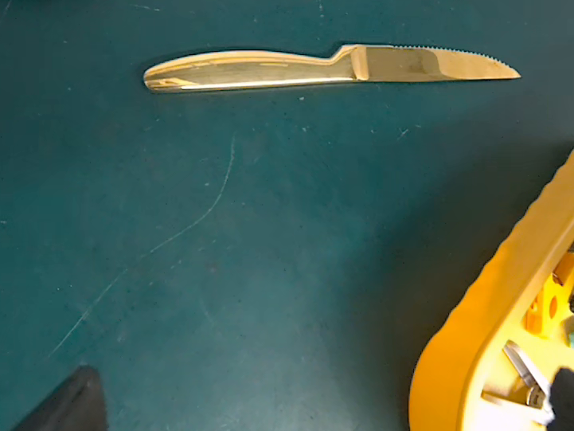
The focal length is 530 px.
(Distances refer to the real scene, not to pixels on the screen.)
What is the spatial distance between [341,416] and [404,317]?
52 mm

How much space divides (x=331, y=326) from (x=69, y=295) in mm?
115

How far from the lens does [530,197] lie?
1.006ft

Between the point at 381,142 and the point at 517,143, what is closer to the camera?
the point at 381,142

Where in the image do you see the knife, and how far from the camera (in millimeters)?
(325, 67), 271 millimeters

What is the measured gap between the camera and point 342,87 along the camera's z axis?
0.905 ft

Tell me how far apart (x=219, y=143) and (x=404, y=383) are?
14.2 cm

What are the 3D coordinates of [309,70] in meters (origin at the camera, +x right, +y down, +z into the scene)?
(0.012, -0.070, 0.268)

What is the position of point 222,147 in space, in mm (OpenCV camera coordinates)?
(-30, -31, 256)

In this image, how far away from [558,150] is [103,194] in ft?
0.847

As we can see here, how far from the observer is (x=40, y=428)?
0.089 m

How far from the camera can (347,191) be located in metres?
0.273

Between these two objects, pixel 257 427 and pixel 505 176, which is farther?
pixel 505 176

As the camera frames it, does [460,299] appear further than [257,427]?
Yes

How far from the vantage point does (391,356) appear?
0.275m

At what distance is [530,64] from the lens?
313mm

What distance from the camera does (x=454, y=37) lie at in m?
0.298

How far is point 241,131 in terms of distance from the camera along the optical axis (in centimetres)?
25.9
